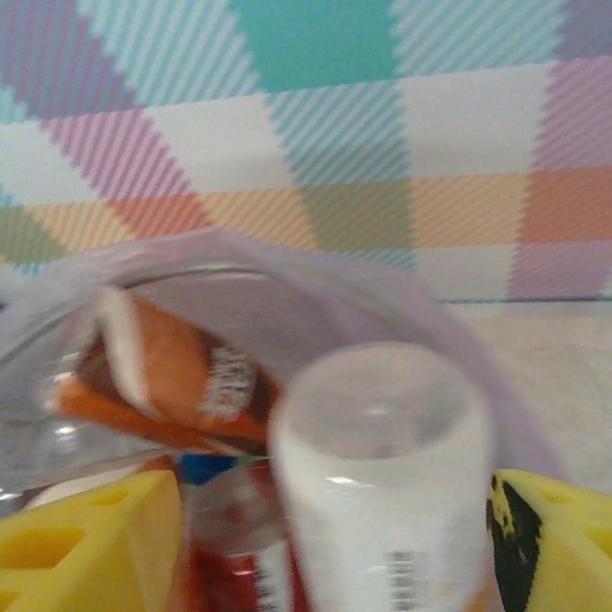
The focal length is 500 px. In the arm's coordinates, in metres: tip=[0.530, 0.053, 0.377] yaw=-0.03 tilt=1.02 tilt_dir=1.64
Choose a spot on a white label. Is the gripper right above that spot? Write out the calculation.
White label: pixel (381, 485)
Going straight down, the gripper lands at: (362, 534)
Offset right in the image ≈ 0.007 m
Offset up in the image ≈ 0.010 m
Image right, in the arm's axes = (cos(yaw), sin(yaw)) = (cos(-0.03), sin(-0.03)) = (1.000, -0.030)
Image up, in the arm's axes = (-sin(yaw), cos(yaw)) = (0.030, 1.000)
Move = offset right × image right + offset up × image up = 0.007 × (1.000, -0.030) + 0.010 × (0.030, 1.000) = (0.007, 0.010) m
New position = tip + move = (0.530, 0.053) + (0.007, 0.010) = (0.537, 0.063) m
Distance to move = √(0.007² + 0.010²) = 0.012 m
Lined up (within 0.02 m)? 0.012 < 0.02, so yes
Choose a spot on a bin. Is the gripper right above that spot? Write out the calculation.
Bin: pixel (343, 273)
Going straight down, the gripper lands at: (362, 534)
Offset right in the image ≈ -0.006 m
Offset up in the image ≈ 0.100 m
Image right, in the arm's axes = (cos(yaw), sin(yaw)) = (cos(-0.03), sin(-0.03)) = (1.000, -0.030)
Image up, in the arm's axes = (-sin(yaw), cos(yaw)) = (0.030, 1.000)
Move = offset right × image right + offset up × image up = -0.006 × (1.000, -0.030) + 0.100 × (0.030, 1.000) = (-0.003, 0.100) m
New position = tip + move = (0.530, 0.053) + (-0.003, 0.100) = (0.527, 0.153) m
Distance to move = √((-0.003)² + 0.100²) = 0.100 m
Lined up (within 0.02 m)? 0.100 ≥ 0.02, so no
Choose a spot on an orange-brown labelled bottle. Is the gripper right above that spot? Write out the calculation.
Orange-brown labelled bottle: pixel (166, 375)
Going straight down, the gripper lands at: (362, 534)
Offset right in the image ≈ -0.083 m
Offset up in the image ≈ 0.067 m
Image right, in the arm's axes = (cos(yaw), sin(yaw)) = (cos(-0.03), sin(-0.03)) = (1.000, -0.030)
Image up, in the arm's axes = (-sin(yaw), cos(yaw)) = (0.030, 1.000)
Move = offset right × image right + offset up × image up = -0.083 × (1.000, -0.030) + 0.067 × (0.030, 1.000) = (-0.081, 0.069) m
New position = tip + move = (0.530, 0.053) + (-0.081, 0.069) = (0.449, 0.122) m
Distance to move = √((-0.081)² + 0.069²) = 0.106 m
Lined up (within 0.02 m)? 0.106 ≥ 0.02, so no
